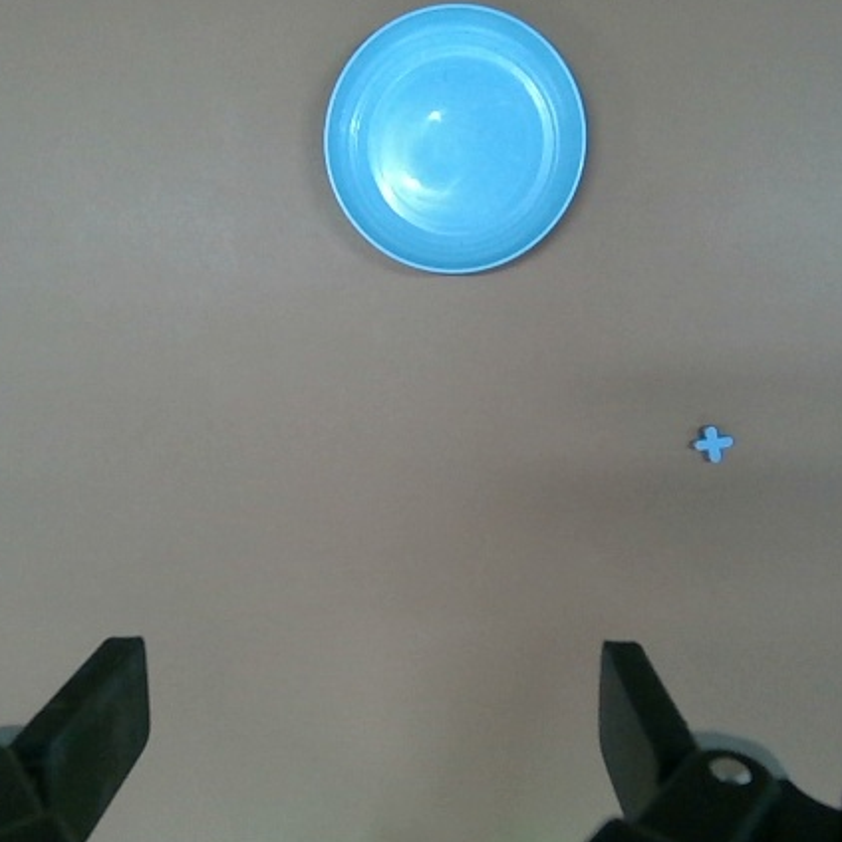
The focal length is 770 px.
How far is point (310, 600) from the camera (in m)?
0.666
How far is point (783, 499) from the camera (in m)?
0.637
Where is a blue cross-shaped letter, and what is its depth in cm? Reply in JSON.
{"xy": [713, 443], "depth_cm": 62.9}
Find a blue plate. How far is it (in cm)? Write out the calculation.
Position in the image: (457, 122)
Edges: (454, 4), (454, 273)
Size in the image = 273 - 4 = 269 px
Physical size ≈ 20.0 cm
Depth = focal length · physical size / size in the image = 770 · 20.0 / 269 = 57.2 cm
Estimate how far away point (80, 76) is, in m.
0.613
